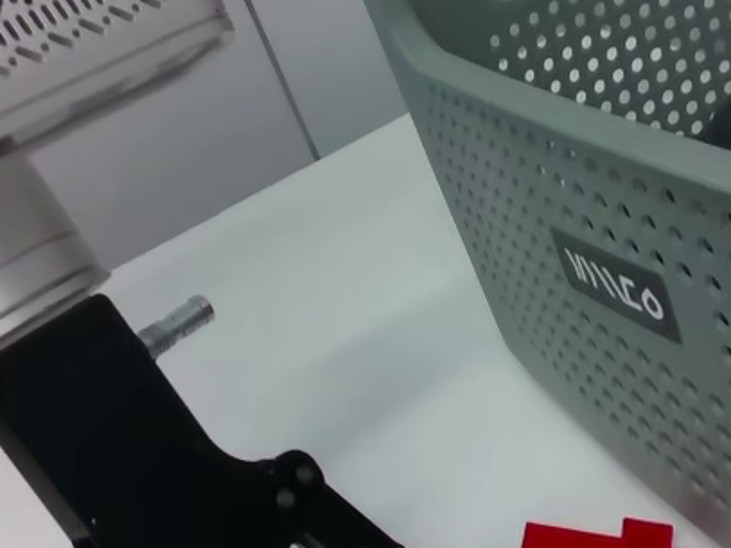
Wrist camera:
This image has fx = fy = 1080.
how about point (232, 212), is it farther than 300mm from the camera yes
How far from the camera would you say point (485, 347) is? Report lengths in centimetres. 47.4
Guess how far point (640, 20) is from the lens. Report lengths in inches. 18.3
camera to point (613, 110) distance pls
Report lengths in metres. 0.473
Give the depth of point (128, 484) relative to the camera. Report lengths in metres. 0.276
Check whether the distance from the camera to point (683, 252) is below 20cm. no
